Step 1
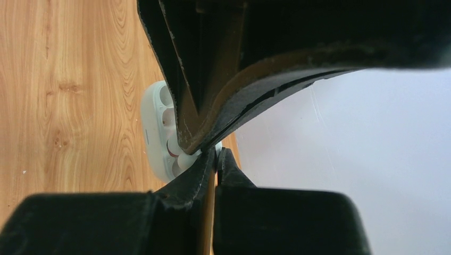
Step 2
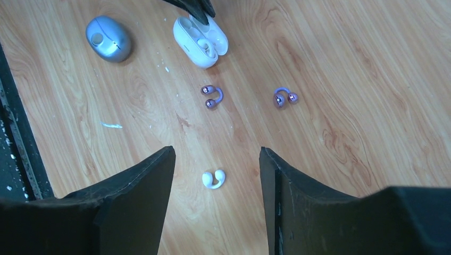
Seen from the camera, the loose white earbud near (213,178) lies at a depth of 28.6 cm.
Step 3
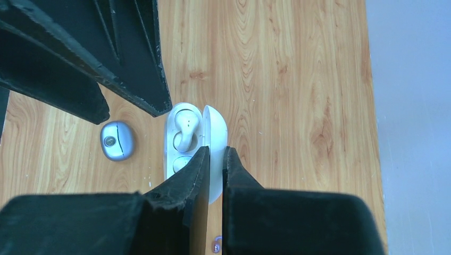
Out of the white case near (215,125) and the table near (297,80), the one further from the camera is the table.
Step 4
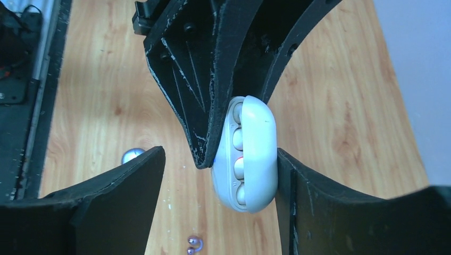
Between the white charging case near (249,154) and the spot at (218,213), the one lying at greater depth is the spot at (218,213).
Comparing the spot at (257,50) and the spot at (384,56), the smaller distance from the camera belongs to the spot at (257,50).
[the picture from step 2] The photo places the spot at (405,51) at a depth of 27.4 cm.
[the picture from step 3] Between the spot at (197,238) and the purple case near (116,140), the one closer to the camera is the spot at (197,238).
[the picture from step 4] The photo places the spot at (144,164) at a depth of 11.6 cm.
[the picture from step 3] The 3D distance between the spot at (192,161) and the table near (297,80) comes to 42.8 cm.
